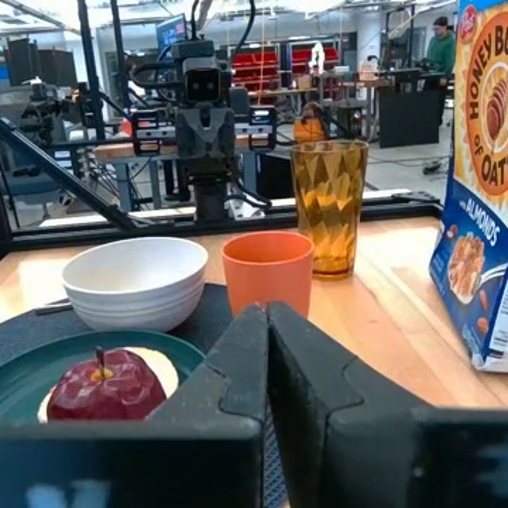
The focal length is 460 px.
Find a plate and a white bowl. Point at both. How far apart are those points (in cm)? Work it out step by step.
Plate: pixel (7, 394), depth ≈ 37.8 cm
White bowl: pixel (146, 274), depth ≈ 54.6 cm
Gap in the image plane ≈ 12.9 cm
Depth gap = 54.6 - 37.8 = 16.8 cm
Distance = sqrt(gap in the image plane^2 + depth gap^2) = sqrt(12.9^2 + 16.8^2) = 21.2 cm
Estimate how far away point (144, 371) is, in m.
0.271
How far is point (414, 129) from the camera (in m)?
5.574
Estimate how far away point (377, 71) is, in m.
5.098
